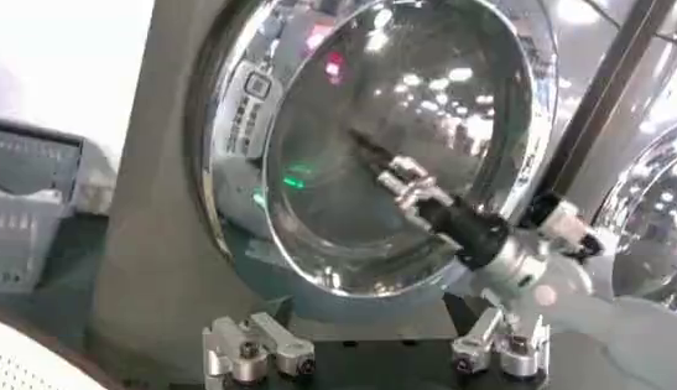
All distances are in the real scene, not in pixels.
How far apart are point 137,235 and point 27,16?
2.350 feet

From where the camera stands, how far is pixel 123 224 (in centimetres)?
53.0

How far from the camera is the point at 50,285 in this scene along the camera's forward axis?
830 millimetres

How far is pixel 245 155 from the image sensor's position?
1.403 ft

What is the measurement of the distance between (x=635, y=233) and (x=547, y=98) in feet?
1.771

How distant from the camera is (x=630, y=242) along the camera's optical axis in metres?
0.888

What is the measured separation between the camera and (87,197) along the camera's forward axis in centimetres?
112.6

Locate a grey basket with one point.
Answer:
(15,206)

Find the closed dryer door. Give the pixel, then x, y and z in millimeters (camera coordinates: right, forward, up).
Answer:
[368,126], at (41, 566, 93)

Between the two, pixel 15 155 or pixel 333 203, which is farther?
pixel 15 155

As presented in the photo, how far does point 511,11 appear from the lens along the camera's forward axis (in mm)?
482

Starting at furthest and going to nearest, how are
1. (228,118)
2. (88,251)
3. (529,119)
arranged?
(88,251) > (529,119) > (228,118)

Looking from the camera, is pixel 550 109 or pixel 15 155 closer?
pixel 550 109

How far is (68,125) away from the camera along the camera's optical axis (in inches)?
41.13

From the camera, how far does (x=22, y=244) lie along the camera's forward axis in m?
0.734

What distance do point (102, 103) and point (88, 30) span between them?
0.168 meters

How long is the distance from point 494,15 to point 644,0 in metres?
0.335

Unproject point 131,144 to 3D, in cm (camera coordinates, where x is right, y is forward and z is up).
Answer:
(-24.5, 49.6, 6.0)

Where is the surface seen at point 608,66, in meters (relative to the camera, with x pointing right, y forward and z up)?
(0.446, 0.660, 0.213)
